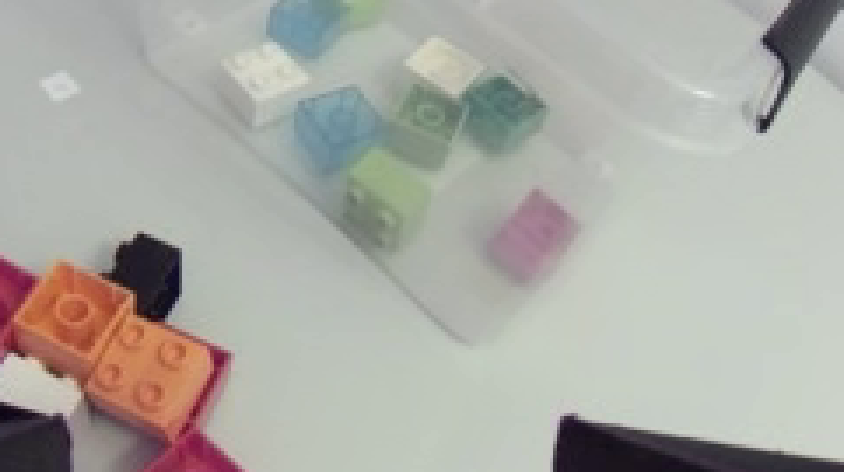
Someone behind the camera is looking at the orange brick at 68,319. Which way should they turn their head to see the green brick at 390,197, left or right?
Answer:
right
To move the orange brick at 68,319 farther from the middle of the picture, which way would it have to go, left or right?
Answer:
left
